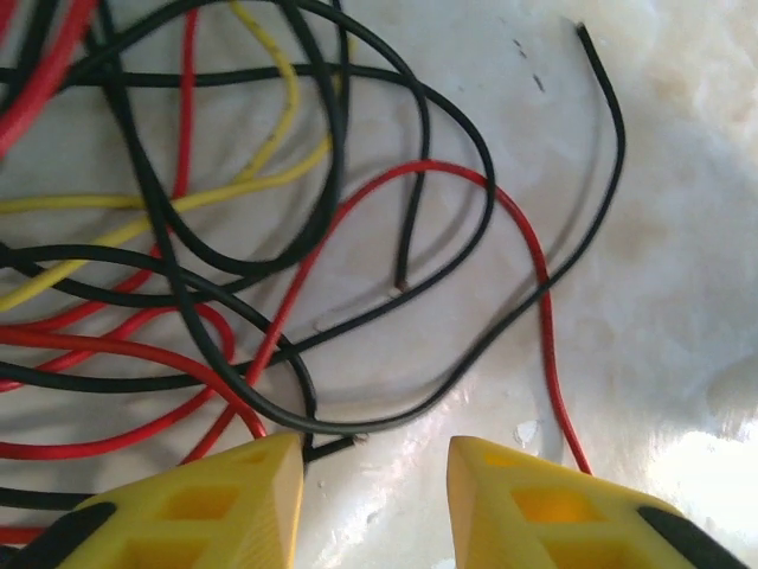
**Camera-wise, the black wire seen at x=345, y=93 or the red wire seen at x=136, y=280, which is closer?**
The red wire

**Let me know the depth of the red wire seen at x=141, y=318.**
11.2 centimeters

